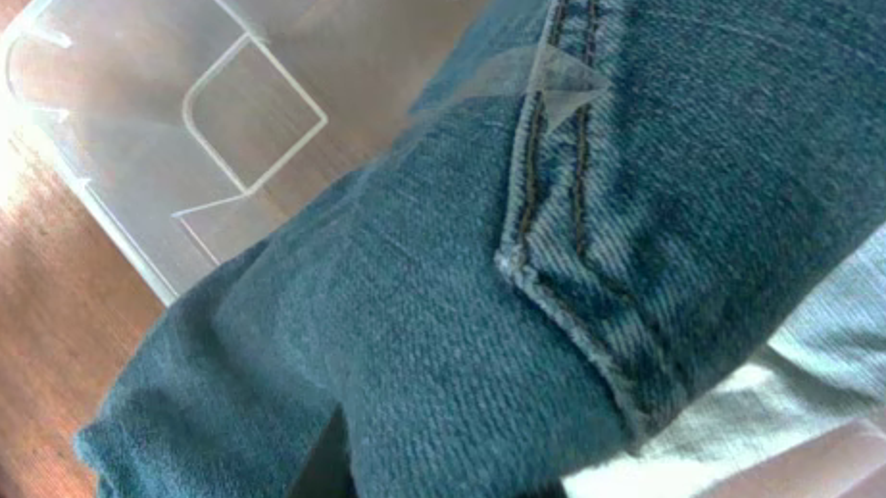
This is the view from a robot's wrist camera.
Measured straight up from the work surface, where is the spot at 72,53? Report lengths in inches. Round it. It's 4 inches up.
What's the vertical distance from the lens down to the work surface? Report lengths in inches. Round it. It's 15 inches up.
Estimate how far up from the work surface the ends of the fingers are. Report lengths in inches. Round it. The tips are 11 inches up.
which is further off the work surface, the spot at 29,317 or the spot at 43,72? The spot at 43,72 is higher.
